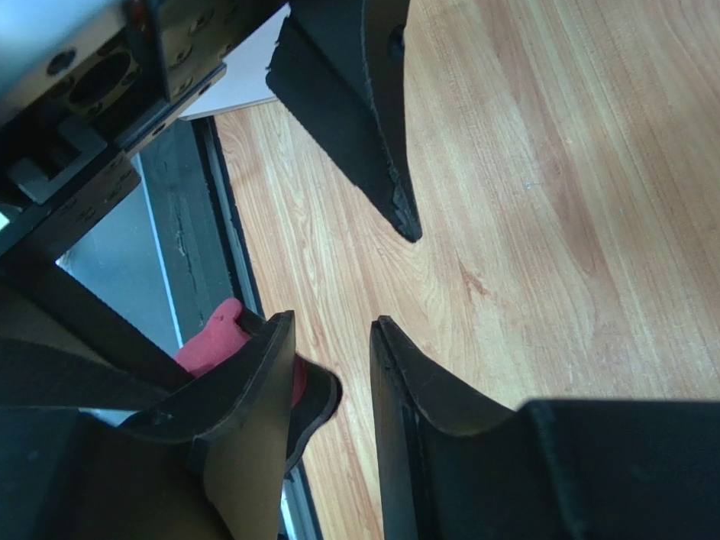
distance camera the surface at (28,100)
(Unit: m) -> The camera is 0.078 m from the surface at (28,100).
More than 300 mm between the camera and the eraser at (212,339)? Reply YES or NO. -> NO
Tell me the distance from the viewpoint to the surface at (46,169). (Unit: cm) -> I'd estimate 11.1 cm.
